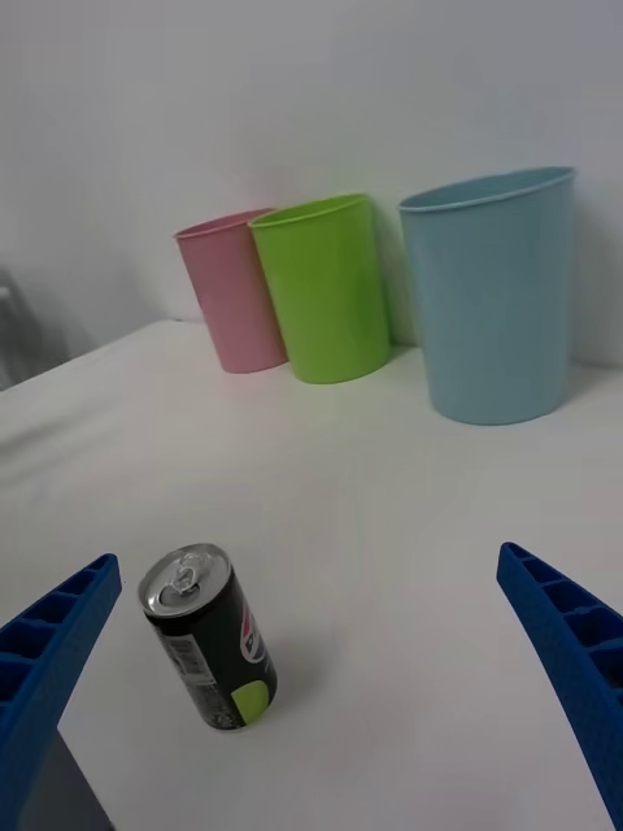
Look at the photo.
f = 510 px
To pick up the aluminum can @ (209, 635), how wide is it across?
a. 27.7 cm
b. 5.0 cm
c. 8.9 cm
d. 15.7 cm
b

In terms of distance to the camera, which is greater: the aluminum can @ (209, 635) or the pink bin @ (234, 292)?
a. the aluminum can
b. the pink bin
b

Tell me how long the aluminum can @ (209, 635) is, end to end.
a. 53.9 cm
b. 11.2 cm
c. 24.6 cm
b

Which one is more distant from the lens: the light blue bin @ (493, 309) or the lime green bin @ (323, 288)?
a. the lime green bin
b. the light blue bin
a

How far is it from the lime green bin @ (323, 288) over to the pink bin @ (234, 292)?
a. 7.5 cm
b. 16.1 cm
b

